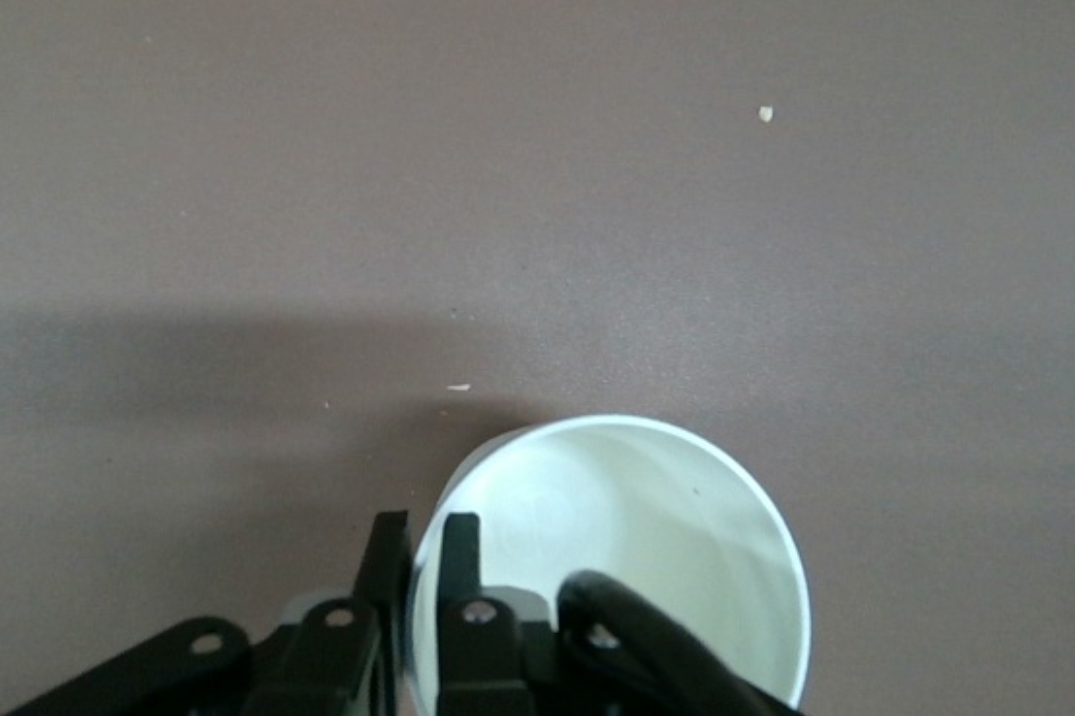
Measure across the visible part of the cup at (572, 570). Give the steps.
Real size ≈ 7.9 cm
Edge pixels: (415, 584), (796, 551)
Size in pixels = √((796 - 415)² + (584 - 551)²) = 382 px
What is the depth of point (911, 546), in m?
0.22
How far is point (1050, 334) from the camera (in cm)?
22.5
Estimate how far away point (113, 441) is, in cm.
21.3
